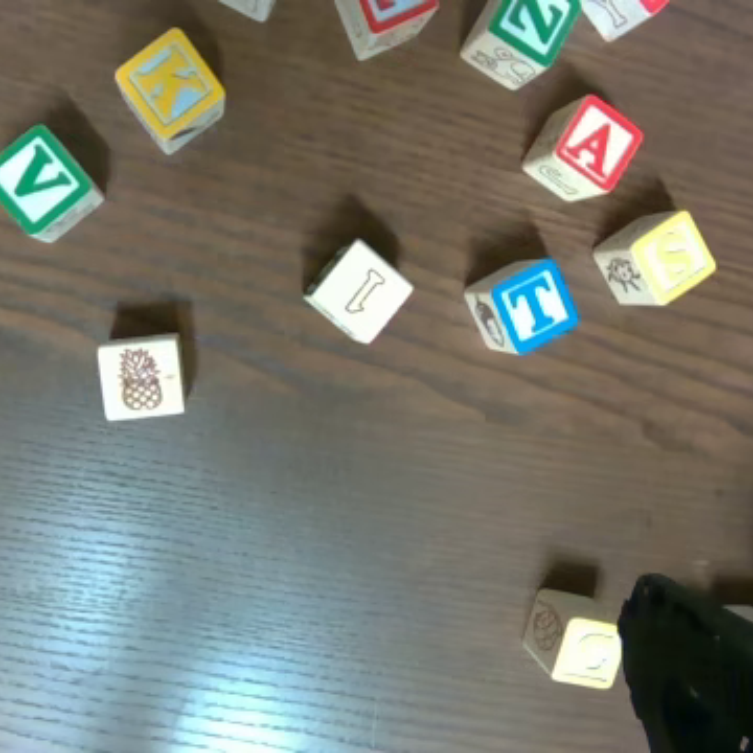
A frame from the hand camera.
Input: If the yellow block @ x=672, y=254 were moved to the other side of the yellow-topped cube @ x=170, y=86, which way would it travel in the picture, left or right?
A) left
B) right
Output: A
Input: If a loop walks image rows from top to bottom, which of the yellow block @ x=672, y=254 or the yellow-topped cube @ x=170, y=86 does it hit first?
A) the yellow-topped cube
B) the yellow block
Output: A
Input: If an outpainting tool extended the scene outward past the yellow block @ x=672, y=254, away from the pineapple block @ x=139, y=362, which border would grow, right or left?
A) left
B) right
Output: B
Input: If the hand sits mid-frame, which side of it, left or right, has more room to spare because of the pineapple block @ x=139, y=362?
A) right
B) left
Output: A
